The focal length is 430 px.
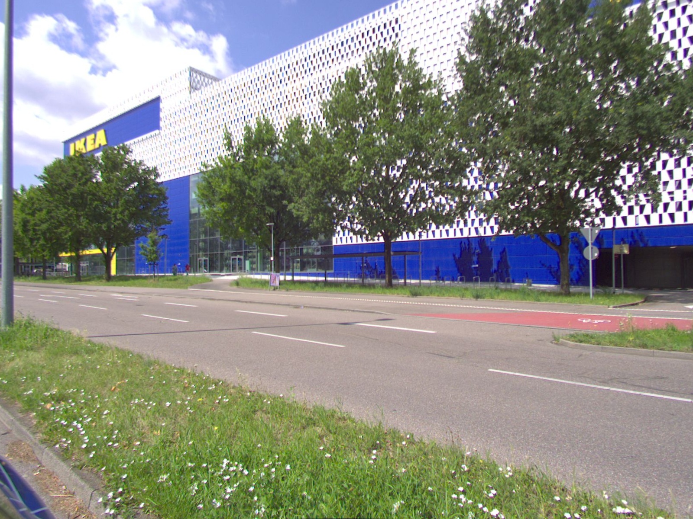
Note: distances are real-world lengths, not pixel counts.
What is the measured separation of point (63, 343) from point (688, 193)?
3719cm

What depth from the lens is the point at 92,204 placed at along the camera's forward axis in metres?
43.6

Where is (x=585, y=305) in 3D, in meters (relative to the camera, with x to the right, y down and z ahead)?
(9.65, 1.80, 17.44)

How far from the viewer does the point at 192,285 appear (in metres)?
37.8

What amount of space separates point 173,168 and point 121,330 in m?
65.7

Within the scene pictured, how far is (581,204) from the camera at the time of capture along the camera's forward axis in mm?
21241

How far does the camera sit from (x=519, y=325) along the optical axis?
43.6 ft

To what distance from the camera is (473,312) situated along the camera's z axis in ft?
54.0

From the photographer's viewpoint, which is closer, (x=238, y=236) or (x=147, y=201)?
(x=238, y=236)

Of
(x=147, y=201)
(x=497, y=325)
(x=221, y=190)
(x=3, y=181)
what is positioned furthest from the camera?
(x=147, y=201)

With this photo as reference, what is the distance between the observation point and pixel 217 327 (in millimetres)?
11839

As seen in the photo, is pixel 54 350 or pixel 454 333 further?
pixel 454 333

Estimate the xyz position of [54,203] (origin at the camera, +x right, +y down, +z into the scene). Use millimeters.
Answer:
(-30589, -5693, 45247)

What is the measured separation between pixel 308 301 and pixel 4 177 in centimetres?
1499

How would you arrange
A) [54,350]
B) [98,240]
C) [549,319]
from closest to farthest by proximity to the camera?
1. [54,350]
2. [549,319]
3. [98,240]

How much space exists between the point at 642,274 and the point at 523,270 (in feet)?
39.0

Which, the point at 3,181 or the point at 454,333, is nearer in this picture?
the point at 3,181

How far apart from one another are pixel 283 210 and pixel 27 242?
124 feet

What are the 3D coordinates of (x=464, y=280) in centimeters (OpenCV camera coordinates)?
(1094, 191, 4007)

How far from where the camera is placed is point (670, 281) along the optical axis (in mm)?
37528

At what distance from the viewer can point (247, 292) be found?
3126cm

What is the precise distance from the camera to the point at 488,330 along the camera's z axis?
12.0m

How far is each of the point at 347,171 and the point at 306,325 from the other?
1756 centimetres
